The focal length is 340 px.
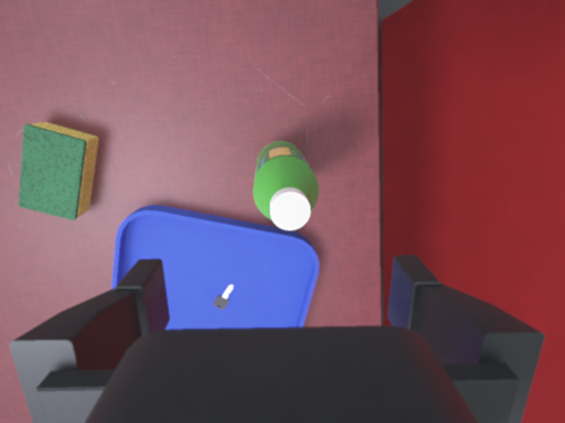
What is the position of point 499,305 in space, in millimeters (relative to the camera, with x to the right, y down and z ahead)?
(422, 184, 672)

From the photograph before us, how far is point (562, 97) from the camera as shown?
476 mm

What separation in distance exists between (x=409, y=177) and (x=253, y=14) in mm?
801

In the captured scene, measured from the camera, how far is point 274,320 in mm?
493

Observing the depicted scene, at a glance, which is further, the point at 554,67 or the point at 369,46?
the point at 554,67

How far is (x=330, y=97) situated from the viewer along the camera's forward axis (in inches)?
15.81

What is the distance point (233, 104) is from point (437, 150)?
2.071 ft

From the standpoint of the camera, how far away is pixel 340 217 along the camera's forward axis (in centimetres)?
45.0

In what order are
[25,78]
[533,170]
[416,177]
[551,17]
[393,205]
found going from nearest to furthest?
[25,78] < [551,17] < [533,170] < [416,177] < [393,205]

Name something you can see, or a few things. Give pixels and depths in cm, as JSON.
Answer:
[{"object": "key", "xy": [223, 299], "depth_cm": 47.5}, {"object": "sponge", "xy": [56, 170], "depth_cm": 37.9}, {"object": "tray", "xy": [220, 263], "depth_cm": 46.1}, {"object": "bottle", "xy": [285, 179], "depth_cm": 27.9}]

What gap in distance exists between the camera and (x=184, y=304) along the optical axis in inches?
18.83

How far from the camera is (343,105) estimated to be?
0.405 m

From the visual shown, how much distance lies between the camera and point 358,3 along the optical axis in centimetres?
37.2

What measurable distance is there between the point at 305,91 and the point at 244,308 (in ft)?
0.983

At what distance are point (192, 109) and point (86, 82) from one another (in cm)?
11.8

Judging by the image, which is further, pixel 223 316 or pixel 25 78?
pixel 223 316

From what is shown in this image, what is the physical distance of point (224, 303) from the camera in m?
0.477

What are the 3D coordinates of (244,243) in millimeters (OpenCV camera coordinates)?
(-50, 43, 453)
